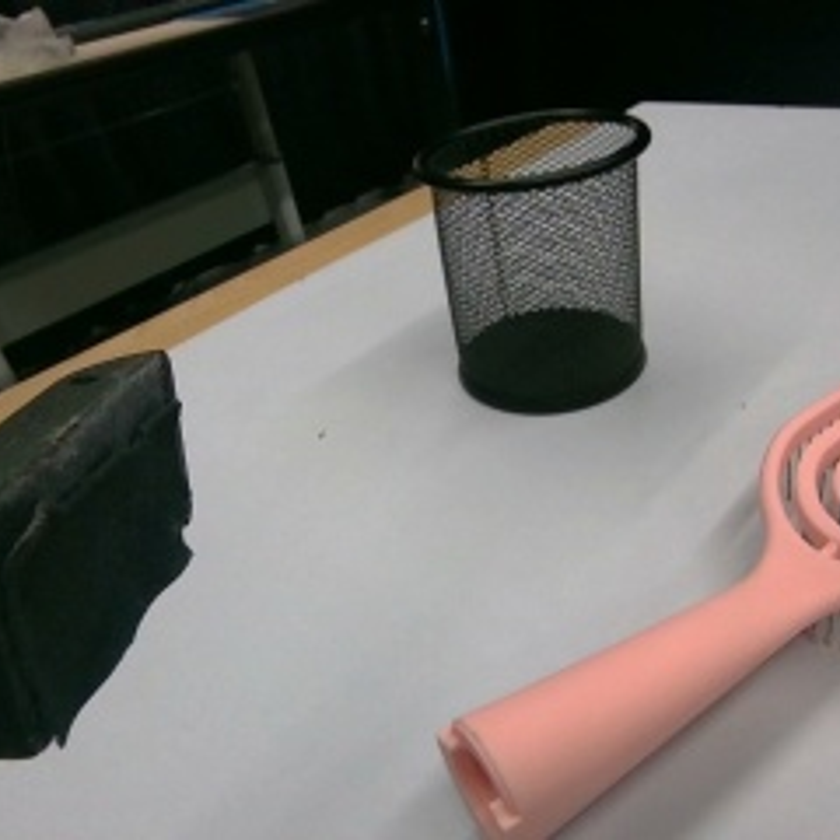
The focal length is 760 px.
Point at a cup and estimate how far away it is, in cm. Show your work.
Location: (519, 337)
Edges: (533, 113), (533, 411)
Apparent span = 411 - 113 = 298 px
True span ≈ 12.7 cm
Depth = focal length × true span / apparent span = 760 × 12.7 / 298 = 32.4 cm
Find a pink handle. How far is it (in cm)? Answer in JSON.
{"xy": [551, 743], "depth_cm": 15.8}
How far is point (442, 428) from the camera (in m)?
0.318
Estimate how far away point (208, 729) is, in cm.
21.1
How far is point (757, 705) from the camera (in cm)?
19.2
